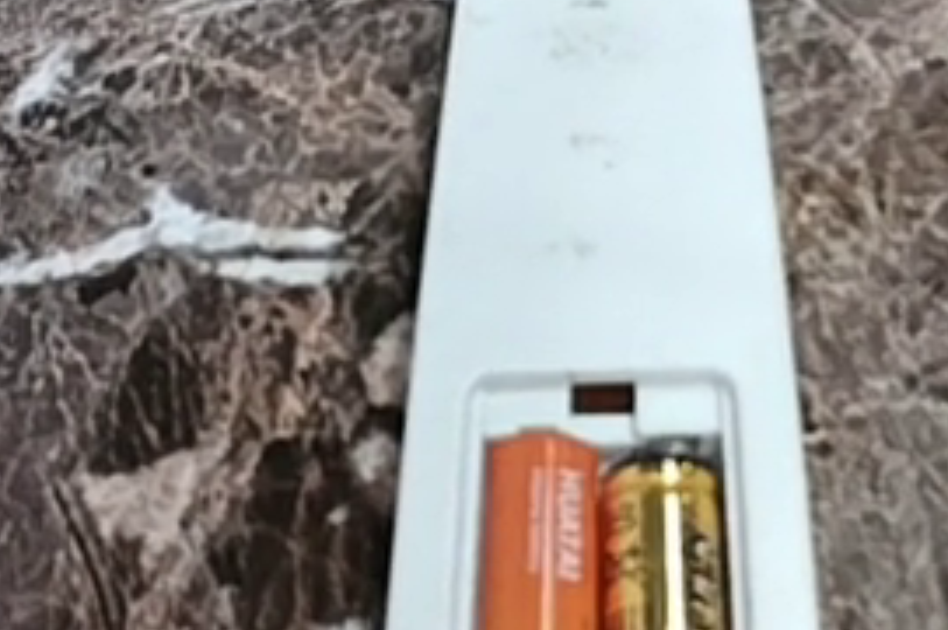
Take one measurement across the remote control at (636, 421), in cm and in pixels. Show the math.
True size ≈ 3.5 cm
Opposite edges: (407, 421), (799, 421)
Size in the image = 799 - 407 = 392 px
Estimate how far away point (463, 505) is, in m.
0.10
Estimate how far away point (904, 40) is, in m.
0.16
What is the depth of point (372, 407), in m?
0.13
